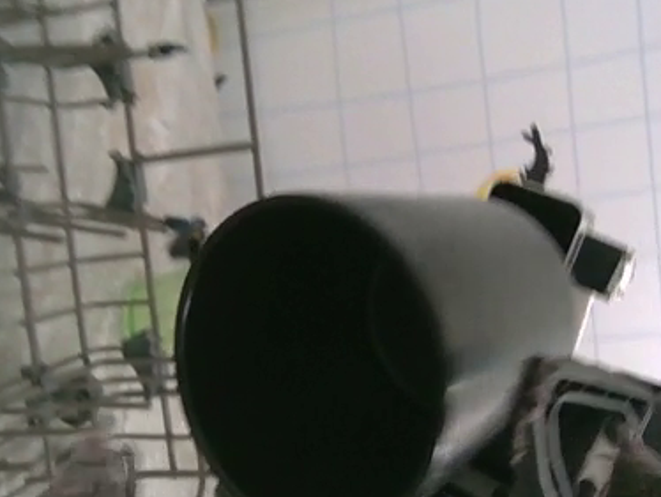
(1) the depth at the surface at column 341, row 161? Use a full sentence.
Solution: Seen from the camera, the surface at column 341, row 161 lies at a depth of 79cm.
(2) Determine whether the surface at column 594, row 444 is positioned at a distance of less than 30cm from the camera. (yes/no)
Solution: Yes
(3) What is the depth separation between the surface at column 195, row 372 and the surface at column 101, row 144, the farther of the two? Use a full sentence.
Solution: How much farther the surface at column 101, row 144 is than the surface at column 195, row 372 from the camera: 36cm.
